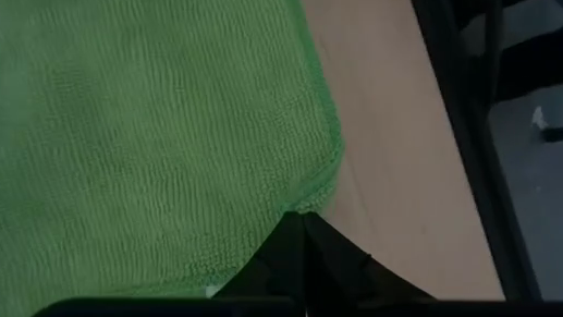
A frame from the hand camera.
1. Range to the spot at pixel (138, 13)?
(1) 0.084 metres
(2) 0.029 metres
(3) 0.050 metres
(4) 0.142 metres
4
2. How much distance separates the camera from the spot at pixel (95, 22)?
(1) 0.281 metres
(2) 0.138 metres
2
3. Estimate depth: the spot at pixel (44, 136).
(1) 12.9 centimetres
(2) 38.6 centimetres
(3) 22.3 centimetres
1
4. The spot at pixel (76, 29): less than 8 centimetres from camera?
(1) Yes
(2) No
2
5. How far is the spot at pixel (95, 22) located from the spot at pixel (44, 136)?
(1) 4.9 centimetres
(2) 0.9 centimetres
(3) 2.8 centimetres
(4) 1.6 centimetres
1
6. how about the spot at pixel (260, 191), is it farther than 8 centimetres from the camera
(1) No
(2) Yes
2
